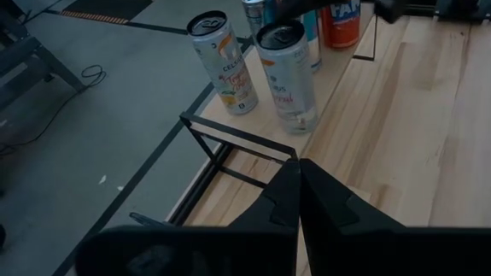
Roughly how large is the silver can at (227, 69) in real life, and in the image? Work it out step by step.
True size ≈ 15.6 cm
Opposite edges: (202, 13), (246, 112)
Apparent size = √((246 - 202)² + (112 - 13)²) = 108 px
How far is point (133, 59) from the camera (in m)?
2.502
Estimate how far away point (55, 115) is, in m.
2.221
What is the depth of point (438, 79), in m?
0.598
